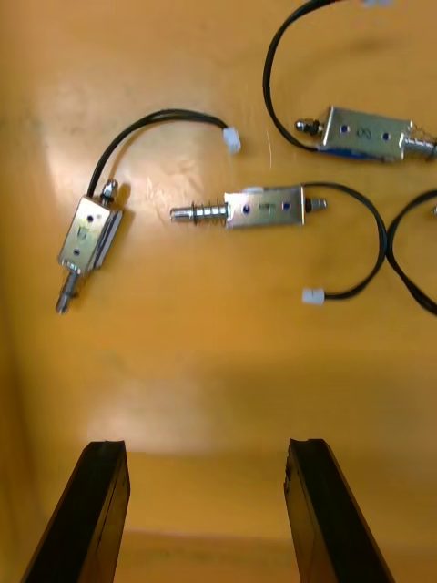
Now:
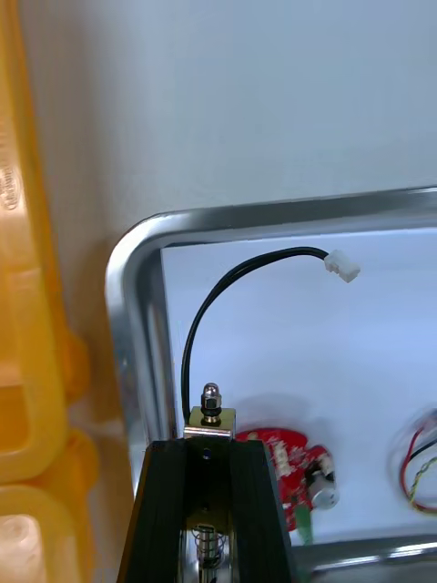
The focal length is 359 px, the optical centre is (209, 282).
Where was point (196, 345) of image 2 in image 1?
out of view
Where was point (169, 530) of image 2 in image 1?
on the gripper
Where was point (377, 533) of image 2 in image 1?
out of view
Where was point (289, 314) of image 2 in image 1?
out of view
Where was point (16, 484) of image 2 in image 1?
out of view
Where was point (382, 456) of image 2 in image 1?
out of view
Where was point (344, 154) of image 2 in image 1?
out of view
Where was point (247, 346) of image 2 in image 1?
out of view
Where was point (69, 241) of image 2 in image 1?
out of view
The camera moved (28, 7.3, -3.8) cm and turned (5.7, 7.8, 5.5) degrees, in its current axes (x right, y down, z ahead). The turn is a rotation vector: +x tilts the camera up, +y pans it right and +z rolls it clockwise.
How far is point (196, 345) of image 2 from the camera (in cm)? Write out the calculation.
Match in image 1: out of view, so can't triangulate
Depth by eye ≈ 21.9 cm
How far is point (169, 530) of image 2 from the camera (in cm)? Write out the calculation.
Match in image 1: it moves with the camera, so can't triangulate
Depth by eye ≈ 7.2 cm
